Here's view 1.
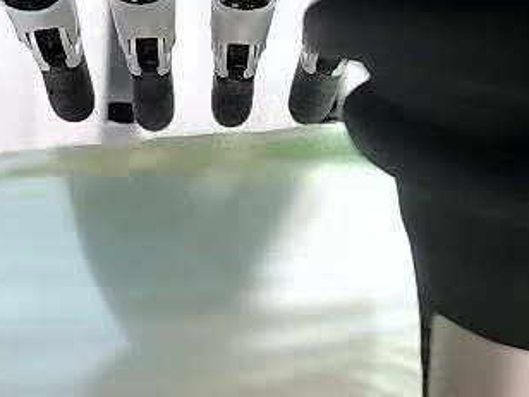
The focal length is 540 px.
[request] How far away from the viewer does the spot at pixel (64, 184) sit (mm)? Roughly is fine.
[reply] Around 97 mm
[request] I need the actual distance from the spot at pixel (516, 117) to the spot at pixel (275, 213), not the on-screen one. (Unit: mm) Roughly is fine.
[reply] Around 62 mm
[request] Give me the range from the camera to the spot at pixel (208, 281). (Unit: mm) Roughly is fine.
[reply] Around 101 mm
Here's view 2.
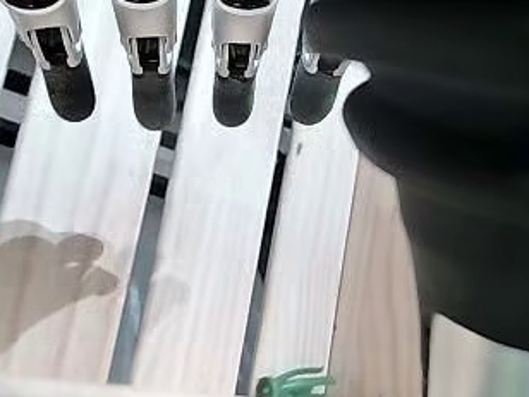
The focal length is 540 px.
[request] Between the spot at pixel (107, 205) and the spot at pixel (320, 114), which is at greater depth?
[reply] The spot at pixel (107, 205)
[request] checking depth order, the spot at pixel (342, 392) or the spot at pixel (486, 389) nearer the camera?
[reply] The spot at pixel (486, 389)
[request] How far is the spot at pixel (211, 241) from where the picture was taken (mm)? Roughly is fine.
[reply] Around 270 mm
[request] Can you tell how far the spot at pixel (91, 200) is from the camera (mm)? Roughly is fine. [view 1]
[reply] Around 97 mm
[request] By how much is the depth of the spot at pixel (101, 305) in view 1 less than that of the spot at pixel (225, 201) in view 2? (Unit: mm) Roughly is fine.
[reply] 181 mm
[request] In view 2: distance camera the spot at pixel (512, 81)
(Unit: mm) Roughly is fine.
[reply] Around 50 mm
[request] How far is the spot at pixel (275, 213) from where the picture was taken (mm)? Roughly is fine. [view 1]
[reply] Around 107 mm
